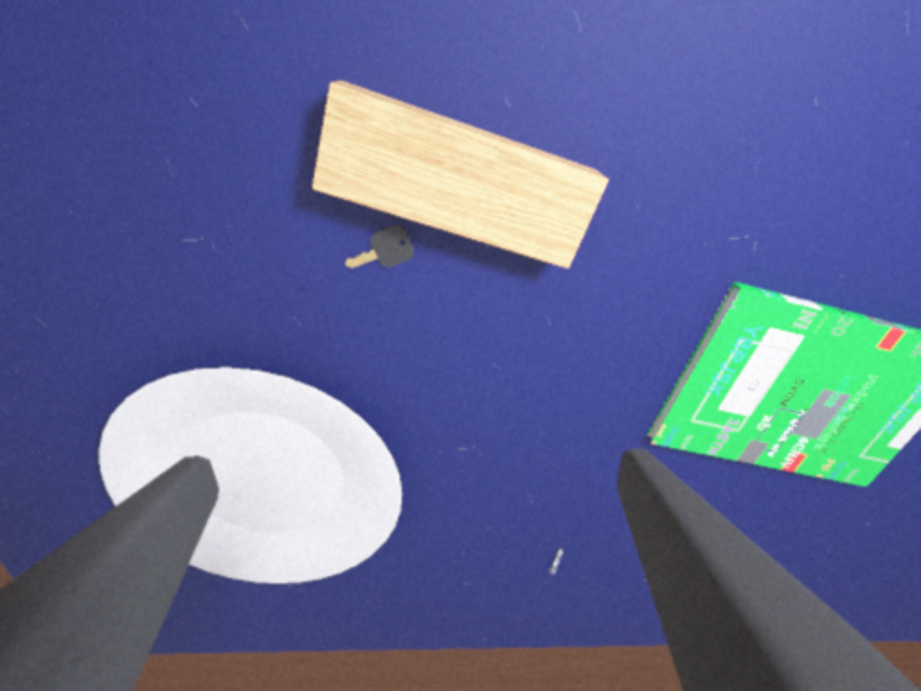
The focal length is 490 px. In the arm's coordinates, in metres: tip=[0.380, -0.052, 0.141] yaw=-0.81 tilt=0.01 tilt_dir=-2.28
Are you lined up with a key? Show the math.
Key: pixel (387, 247)
Going straight down, the gripper lands at: (438, 219)
Gap right in the picture: about -0.035 m
Gap up in the picture: about -0.027 m
Picture right, in the arm's axes = (cos(yaw), sin(yaw)) = (cos(-0.81), sin(-0.81)) = (0.689, -0.724)
Picture up, in the arm's axes = (-sin(yaw), cos(yaw)) = (0.724, 0.689)
Move = gap right * picture right + gap up * picture up = -0.035 * (0.689, -0.724) + (-0.027) * (0.724, 0.689) = (-0.044, 0.007) m
New position = tip + move = (0.380, -0.052) + (-0.044, 0.007) = (0.336, -0.045) m
Length of the move = sqrt((-0.044)^2 + 0.007^2) = 0.045 m
Lined up (within 0.02 m)? 0.045 >= 0.02, so no
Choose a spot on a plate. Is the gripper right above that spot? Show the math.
Plate: pixel (268, 470)
Going straight down, the gripper lands at: (438, 219)
Gap right in the picture: about -0.154 m
Gap up in the picture: about -0.226 m
Picture right, in the arm's axes = (cos(yaw), sin(yaw)) = (cos(-0.81), sin(-0.81)) = (0.689, -0.724)
Picture up, in the arm's axes = (-sin(yaw), cos(yaw)) = (0.724, 0.689)
Move = gap right * picture right + gap up * picture up = -0.154 * (0.689, -0.724) + (-0.226) * (0.724, 0.689) = (-0.270, -0.044) m
New position = tip + move = (0.380, -0.052) + (-0.270, -0.044) = (0.110, -0.096) m
Length of the move = sqrt((-0.270)^2 + (-0.044)^2) = 0.274 m
Lined up (within 0.02 m)? 0.274 >= 0.02, so no
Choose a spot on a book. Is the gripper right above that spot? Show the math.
Book: pixel (797, 387)
Going straight down, the gripper lands at: (438, 219)
Gap right in the picture: about 0.277 m
Gap up in the picture: about -0.142 m
Picture right, in the arm's axes = (cos(yaw), sin(yaw)) = (cos(-0.81), sin(-0.81)) = (0.689, -0.724)
Picture up, in the arm's axes = (-sin(yaw), cos(yaw)) = (0.724, 0.689)
Move = gap right * picture right + gap up * picture up = 0.277 * (0.689, -0.724) + (-0.142) * (0.724, 0.689) = (0.088, -0.298) m
New position = tip + move = (0.380, -0.052) + (0.088, -0.298) = (0.468, -0.350) m
Length of the move = sqrt(0.088^2 + (-0.298)^2) = 0.311 m
Lined up (within 0.02 m)? 0.311 >= 0.02, so no
